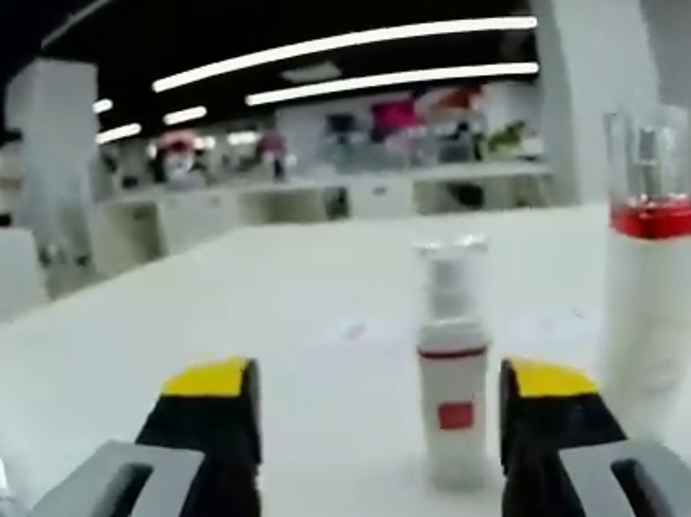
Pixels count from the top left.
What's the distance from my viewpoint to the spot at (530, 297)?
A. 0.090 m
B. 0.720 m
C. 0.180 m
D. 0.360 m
D
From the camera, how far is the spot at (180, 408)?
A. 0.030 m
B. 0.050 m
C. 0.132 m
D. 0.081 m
D
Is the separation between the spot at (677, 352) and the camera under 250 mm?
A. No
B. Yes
B
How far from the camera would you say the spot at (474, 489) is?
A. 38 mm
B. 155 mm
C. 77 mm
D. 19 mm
B
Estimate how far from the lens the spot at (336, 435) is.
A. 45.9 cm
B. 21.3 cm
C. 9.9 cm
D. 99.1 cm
B
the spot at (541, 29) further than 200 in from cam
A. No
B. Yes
A
